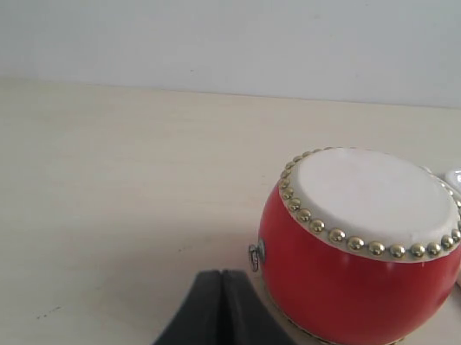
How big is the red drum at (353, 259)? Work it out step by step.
Real size ≈ 14.0 cm
Endpoints: (327, 340), (389, 154)
Size in pixels = √((389 − 327)² + (340 − 154)²) = 196 px
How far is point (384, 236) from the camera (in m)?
0.236
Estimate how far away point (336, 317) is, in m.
0.260
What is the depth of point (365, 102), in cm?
68.0
